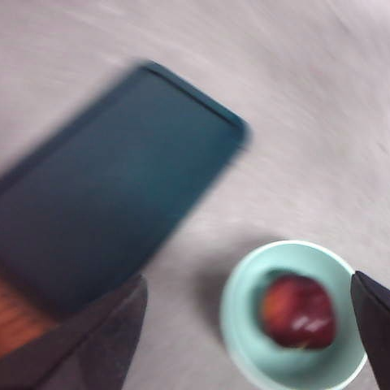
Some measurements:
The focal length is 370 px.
How wide is the plum @ <300, 310> from the gripper's point of view (centimeters)? Roughly is fine.
=> 6 cm
How far back from the lens is the plum @ <300, 310> (centimeters)? Roughly is fine.
=> 30 cm
